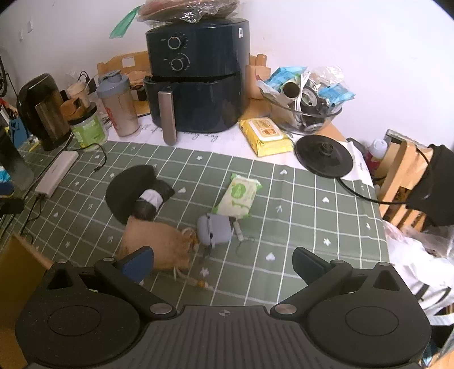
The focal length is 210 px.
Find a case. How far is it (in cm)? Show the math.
Position in the image: (216, 230)
Edge pixels: (197, 230), (232, 230)
Size in the image = 232 - 197 = 35 px
Real size ≈ 5.7 cm
Distance = focal length · real size / size in the image = 210 · 5.7 / 35 = 34.2 cm
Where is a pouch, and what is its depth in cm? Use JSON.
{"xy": [162, 241], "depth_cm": 33.2}
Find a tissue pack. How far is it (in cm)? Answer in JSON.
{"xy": [238, 196], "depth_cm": 37.5}
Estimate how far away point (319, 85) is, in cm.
50.4
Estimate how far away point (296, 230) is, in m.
0.361
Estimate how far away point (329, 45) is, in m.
0.518
